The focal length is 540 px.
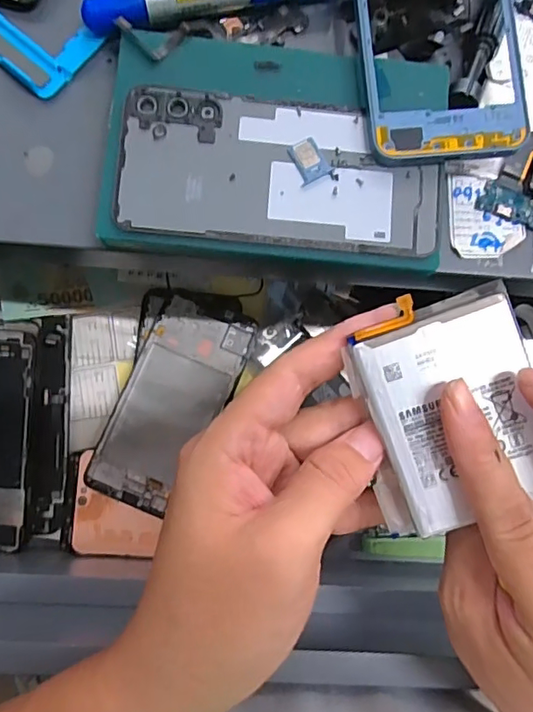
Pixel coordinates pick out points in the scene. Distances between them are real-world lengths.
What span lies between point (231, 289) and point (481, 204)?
7.53 inches

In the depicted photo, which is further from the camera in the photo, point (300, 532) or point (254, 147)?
point (254, 147)

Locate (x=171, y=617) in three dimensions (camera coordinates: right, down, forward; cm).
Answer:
(-3.3, 9.0, 18.5)

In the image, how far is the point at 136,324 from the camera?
1.351ft

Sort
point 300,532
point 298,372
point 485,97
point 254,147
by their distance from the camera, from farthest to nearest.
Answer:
point 485,97
point 254,147
point 298,372
point 300,532

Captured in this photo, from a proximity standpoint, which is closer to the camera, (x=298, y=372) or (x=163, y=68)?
(x=298, y=372)

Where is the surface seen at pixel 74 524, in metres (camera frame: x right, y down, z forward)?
(-0.137, 0.120, 0.385)

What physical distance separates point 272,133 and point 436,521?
0.191 metres

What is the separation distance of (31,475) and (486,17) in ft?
1.314

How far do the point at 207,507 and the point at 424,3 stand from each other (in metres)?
0.286

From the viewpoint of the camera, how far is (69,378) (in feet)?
1.319

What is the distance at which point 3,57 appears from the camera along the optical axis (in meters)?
0.272

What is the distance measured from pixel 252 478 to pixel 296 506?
2.3cm

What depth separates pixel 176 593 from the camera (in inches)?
7.35

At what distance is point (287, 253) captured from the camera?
0.261 meters

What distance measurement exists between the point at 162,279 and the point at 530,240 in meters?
0.252

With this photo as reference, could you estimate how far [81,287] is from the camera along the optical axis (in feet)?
1.323

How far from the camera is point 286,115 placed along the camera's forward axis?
26.4 cm

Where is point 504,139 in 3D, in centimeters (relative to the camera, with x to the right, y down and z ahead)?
(11.5, -10.4, 25.9)

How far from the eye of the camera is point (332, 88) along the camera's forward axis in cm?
26.9

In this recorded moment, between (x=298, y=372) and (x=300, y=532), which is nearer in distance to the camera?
(x=300, y=532)

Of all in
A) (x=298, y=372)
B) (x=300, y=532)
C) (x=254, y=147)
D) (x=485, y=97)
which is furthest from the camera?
(x=485, y=97)

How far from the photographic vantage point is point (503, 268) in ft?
0.918
